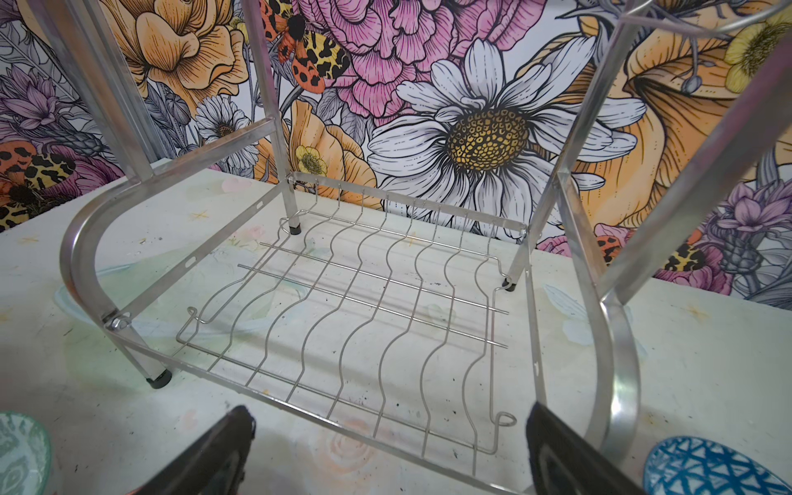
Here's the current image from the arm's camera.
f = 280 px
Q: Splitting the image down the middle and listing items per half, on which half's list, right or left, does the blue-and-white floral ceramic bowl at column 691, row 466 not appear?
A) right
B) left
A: B)
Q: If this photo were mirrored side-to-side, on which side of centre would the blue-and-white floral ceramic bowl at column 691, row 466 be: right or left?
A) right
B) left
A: B)
